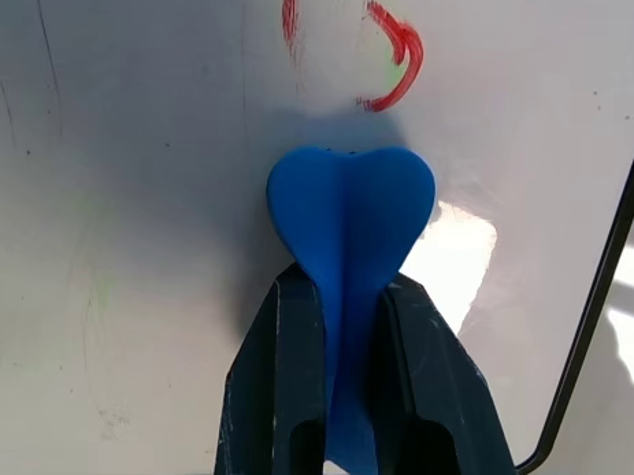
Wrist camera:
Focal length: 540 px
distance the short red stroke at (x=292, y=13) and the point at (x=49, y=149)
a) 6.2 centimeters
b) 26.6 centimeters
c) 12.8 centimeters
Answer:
a)
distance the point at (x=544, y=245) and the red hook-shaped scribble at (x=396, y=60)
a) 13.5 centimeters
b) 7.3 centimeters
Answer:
b)
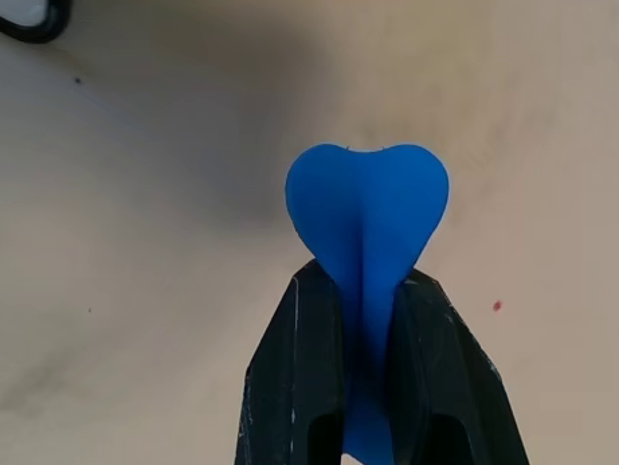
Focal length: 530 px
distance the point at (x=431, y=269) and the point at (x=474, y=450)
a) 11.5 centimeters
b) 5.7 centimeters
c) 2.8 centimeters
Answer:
a)
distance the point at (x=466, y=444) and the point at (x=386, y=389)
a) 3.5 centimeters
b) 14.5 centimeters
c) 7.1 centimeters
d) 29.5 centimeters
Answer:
a)
